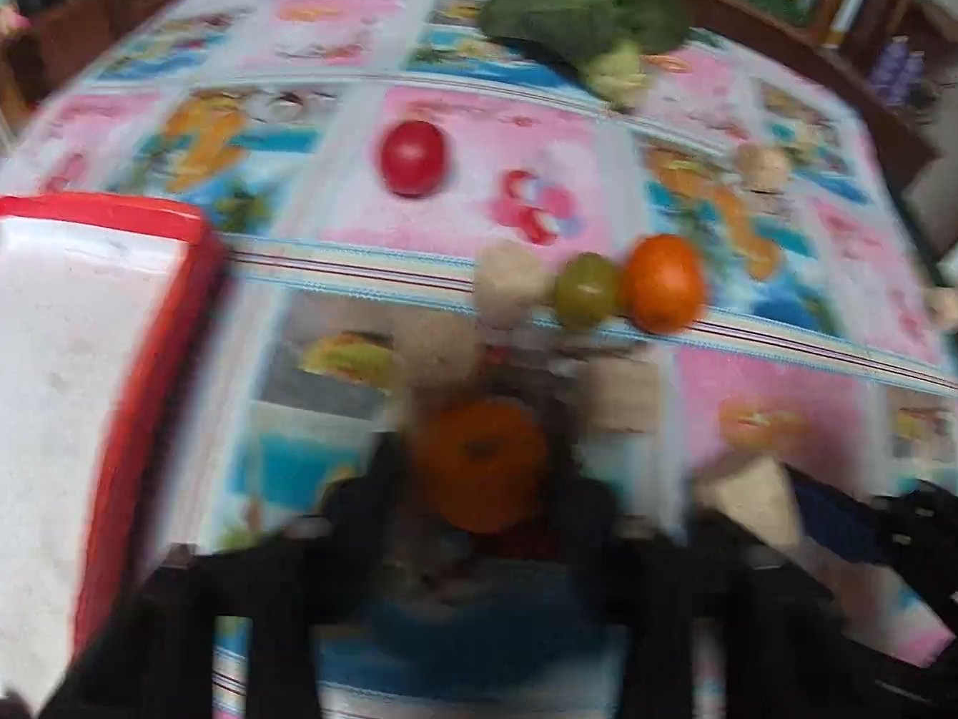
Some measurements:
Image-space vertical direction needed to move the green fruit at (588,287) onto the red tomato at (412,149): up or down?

up

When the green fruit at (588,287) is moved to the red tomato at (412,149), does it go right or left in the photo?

left

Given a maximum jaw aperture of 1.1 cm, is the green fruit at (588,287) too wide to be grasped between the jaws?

Yes

